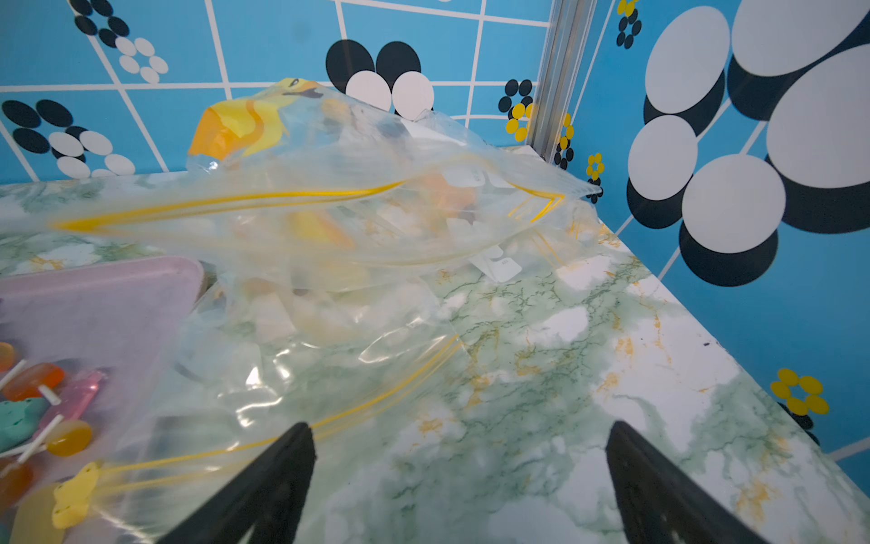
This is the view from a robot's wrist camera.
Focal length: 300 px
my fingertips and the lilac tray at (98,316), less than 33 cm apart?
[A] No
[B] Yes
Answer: B
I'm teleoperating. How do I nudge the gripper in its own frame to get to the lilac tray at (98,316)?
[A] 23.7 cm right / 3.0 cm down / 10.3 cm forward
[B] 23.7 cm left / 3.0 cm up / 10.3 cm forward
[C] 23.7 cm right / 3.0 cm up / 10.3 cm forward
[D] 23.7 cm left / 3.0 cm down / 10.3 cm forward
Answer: D
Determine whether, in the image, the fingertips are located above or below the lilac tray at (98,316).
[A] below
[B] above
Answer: A
